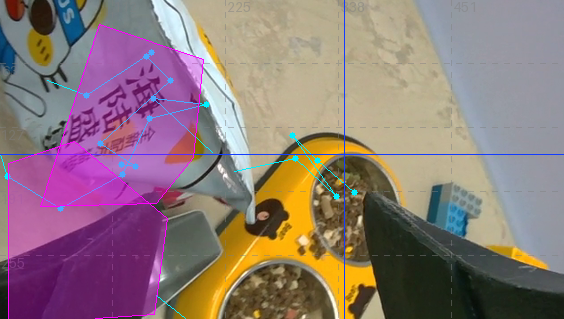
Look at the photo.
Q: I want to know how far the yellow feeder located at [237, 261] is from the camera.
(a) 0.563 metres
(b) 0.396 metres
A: (b)
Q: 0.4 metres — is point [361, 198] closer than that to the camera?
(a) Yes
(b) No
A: (b)
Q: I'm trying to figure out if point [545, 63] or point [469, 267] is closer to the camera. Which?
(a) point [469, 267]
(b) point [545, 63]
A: (a)
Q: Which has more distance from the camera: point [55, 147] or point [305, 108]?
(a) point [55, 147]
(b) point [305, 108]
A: (b)
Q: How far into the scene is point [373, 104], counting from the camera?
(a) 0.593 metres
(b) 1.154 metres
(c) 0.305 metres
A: (a)
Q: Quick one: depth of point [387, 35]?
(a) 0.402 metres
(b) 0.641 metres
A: (b)
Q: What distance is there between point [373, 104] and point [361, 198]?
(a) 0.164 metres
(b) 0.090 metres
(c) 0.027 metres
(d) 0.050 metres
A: (a)
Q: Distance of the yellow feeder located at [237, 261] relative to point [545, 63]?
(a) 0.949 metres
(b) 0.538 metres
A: (b)
